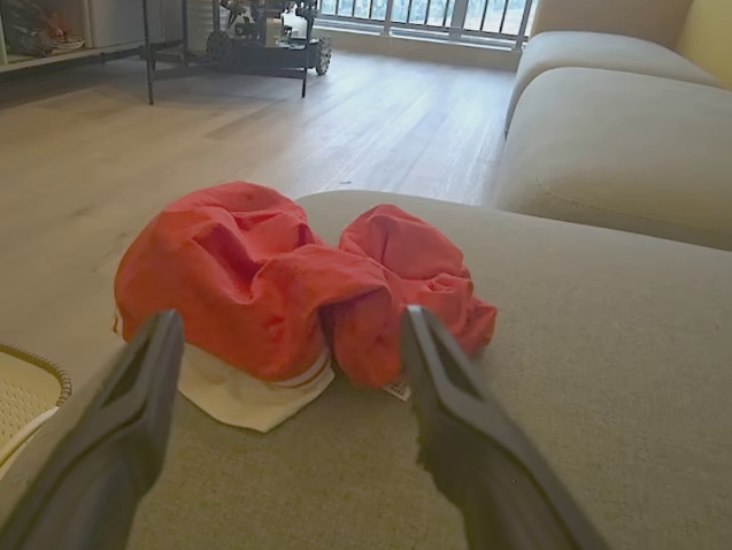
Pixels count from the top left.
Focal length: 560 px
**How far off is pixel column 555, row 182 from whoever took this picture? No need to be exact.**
80 cm.

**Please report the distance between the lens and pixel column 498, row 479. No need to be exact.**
7 cm.

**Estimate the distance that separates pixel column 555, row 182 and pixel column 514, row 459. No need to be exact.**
77 cm.

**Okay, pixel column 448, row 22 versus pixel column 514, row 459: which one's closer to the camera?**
Pixel column 514, row 459.

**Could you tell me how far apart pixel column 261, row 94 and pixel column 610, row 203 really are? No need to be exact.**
210 cm.

